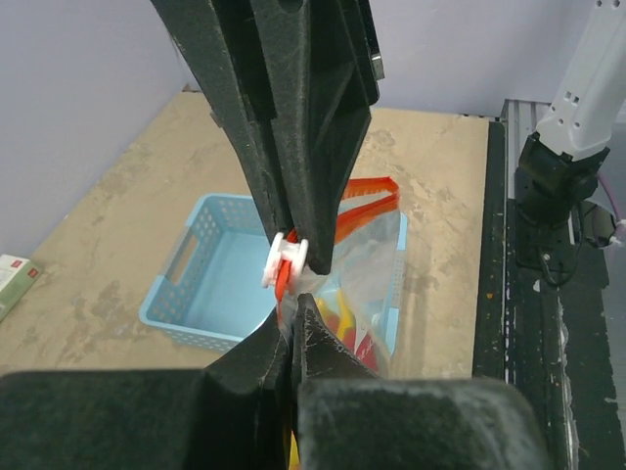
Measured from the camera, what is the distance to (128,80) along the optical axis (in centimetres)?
77.3

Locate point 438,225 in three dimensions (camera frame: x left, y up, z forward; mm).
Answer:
(-185, 19, 583)

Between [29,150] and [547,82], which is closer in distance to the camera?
[29,150]

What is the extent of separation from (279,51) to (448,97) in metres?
0.755

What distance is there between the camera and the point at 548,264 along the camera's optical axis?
51.2 cm

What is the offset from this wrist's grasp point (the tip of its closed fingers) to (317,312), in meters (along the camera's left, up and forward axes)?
(-0.008, 0.001, -0.025)

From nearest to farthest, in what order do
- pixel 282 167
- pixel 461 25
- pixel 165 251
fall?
pixel 282 167 < pixel 165 251 < pixel 461 25

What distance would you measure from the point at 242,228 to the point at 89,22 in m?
0.474

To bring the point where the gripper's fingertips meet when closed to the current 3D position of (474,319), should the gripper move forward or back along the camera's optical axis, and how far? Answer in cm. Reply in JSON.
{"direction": "forward", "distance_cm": 33.7}

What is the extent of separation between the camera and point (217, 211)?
572 mm

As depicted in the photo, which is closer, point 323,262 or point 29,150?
point 323,262

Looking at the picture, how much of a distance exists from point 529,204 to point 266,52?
54.0 cm

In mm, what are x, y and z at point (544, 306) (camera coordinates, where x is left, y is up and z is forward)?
(-288, -87, 480)

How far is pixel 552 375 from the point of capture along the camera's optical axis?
0.430 metres

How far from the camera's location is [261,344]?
0.306 feet

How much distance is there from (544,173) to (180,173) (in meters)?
0.601

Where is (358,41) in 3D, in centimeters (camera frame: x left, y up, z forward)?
(-1.5, 7.2, 13.8)

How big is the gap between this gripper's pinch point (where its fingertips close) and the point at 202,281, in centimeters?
44.3

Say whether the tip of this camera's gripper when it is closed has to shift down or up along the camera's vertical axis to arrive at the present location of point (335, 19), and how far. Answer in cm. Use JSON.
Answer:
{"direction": "up", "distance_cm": 9.8}

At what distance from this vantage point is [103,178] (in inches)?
28.97

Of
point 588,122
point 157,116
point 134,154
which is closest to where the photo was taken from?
point 588,122

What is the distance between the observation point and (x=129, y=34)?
0.756 m

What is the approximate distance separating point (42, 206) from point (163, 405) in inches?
30.25

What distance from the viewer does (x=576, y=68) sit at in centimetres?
38.5

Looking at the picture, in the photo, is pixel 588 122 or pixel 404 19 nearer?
pixel 588 122

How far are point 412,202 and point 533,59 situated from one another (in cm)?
35.3

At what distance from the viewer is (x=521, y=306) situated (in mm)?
485
